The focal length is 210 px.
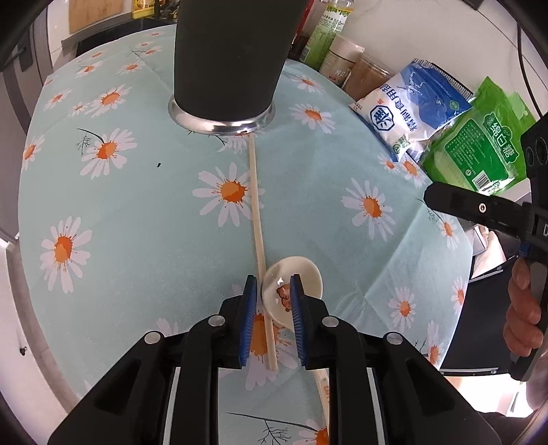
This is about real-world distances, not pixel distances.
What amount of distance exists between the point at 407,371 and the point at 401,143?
0.936 ft

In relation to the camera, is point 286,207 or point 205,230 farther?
point 286,207

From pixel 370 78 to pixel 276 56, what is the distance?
20.0 centimetres

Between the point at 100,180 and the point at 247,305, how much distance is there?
158 millimetres

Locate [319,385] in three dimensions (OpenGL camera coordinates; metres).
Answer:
(0.029, -0.102, -0.108)

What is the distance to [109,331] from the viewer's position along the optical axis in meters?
0.093

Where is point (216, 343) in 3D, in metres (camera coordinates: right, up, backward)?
(-0.022, -0.043, -0.069)

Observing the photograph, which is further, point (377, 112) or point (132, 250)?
point (377, 112)

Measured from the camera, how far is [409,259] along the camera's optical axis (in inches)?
7.19

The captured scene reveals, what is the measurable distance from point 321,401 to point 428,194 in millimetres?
153

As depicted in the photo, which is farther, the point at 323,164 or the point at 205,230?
the point at 323,164

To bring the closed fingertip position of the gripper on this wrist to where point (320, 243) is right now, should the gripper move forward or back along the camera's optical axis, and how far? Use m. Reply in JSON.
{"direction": "forward", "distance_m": 0.031}

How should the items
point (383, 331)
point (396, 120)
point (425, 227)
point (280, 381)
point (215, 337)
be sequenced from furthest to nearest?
1. point (396, 120)
2. point (425, 227)
3. point (383, 331)
4. point (280, 381)
5. point (215, 337)

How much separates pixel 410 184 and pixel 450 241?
0.102 metres

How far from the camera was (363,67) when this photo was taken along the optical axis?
9.17 inches

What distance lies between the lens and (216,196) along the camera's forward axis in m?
0.154

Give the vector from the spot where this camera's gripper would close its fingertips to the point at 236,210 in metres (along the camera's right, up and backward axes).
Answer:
(-0.028, 0.049, -0.023)

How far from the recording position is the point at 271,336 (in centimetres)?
12.3

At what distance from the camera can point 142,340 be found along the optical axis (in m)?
0.061

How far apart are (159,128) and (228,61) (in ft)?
0.309

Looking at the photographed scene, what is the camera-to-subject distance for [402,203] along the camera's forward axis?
214 millimetres

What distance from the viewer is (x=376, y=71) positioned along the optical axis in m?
0.224

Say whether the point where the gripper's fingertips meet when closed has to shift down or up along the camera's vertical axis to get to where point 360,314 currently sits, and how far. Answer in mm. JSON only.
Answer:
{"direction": "down", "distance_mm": 32}

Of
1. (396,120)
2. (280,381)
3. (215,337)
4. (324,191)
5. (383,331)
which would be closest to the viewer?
(215,337)

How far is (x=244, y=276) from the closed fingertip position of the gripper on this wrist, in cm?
2.1

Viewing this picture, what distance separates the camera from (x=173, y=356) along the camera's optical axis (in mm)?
63

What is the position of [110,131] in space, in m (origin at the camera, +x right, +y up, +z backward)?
(-0.167, 0.099, -0.149)
